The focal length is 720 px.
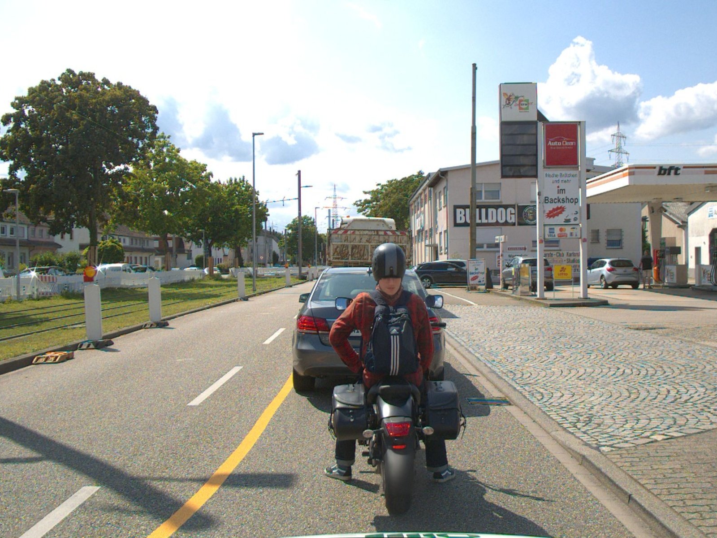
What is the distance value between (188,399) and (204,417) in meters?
1.04

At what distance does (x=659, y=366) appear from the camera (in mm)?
9774

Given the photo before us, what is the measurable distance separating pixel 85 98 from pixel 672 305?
30547mm

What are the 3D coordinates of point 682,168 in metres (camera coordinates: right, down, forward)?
(12.80, -3.78, 28.18)

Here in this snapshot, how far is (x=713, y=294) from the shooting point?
2826cm

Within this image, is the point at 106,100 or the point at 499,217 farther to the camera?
the point at 499,217

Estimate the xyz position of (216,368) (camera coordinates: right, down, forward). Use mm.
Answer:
(-2139, 1425, 11002)

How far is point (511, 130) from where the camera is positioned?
2542cm

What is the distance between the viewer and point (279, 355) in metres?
12.2

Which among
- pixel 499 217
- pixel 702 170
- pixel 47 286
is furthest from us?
pixel 499 217

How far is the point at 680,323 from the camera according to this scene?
16034 mm

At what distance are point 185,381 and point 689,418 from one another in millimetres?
6174

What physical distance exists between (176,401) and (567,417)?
430 cm

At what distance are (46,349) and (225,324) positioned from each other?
5.76 meters

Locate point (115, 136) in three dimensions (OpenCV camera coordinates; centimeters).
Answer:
(-1406, -733, 4241)

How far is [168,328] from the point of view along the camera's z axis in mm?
18210

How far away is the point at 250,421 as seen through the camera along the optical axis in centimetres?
722

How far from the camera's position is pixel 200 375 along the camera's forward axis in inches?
399

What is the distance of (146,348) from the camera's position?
46.1 feet

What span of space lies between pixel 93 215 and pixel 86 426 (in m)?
37.8

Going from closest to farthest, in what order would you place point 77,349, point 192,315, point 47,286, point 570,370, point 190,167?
point 570,370
point 77,349
point 192,315
point 47,286
point 190,167

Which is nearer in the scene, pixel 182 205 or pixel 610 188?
pixel 610 188

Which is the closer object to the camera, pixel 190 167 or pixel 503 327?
pixel 503 327
